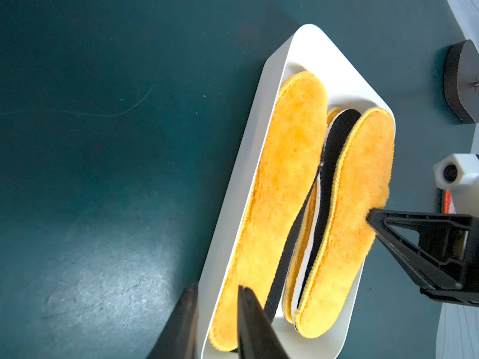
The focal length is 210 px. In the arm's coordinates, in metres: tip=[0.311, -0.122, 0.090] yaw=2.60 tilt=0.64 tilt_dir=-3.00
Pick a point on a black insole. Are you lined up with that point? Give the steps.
Black insole: pixel (342, 129)
Spot straight below the gripper: (169, 243)
Gap right in the image ≈ 0.163 m
Gap up in the image ≈ 0.090 m
Image right, in the arm's axes = (cos(yaw), sin(yaw)) = (cos(2.60), sin(2.60)) = (-0.857, 0.516)
Image up, in the arm's axes = (-sin(yaw), cos(yaw)) = (-0.516, -0.857)
Move = gap right × image right + gap up × image up = 0.163 × (-0.857, 0.516) + 0.090 × (-0.516, -0.857) = (-0.186, 0.007) m
New position = tip + move = (0.311, -0.122) + (-0.186, 0.007) = (0.125, -0.115) m
Length of the move = √((-0.186)² + 0.007²) = 0.186 m
Lined up (within 0.02 m)? 0.186 ≥ 0.02, so no
